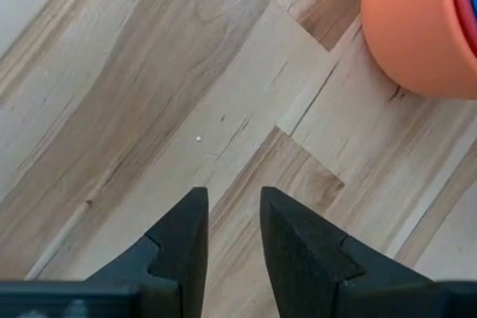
gripper line-up move for the orange cup: right 65 mm and up 41 mm
gripper advance to level with the orange cup: 38 mm
